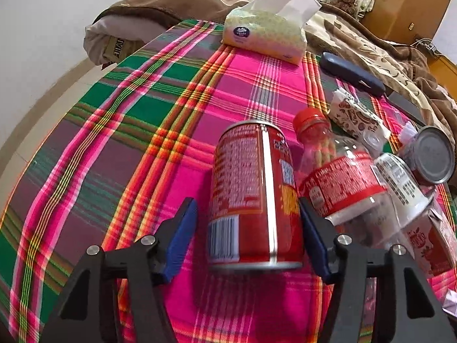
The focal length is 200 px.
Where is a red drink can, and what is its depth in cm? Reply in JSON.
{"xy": [255, 197], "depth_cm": 8.9}
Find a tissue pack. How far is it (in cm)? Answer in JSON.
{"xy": [266, 31], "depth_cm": 27.0}
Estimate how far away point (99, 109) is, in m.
0.154
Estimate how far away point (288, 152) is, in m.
0.119
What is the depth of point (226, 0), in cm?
59.3
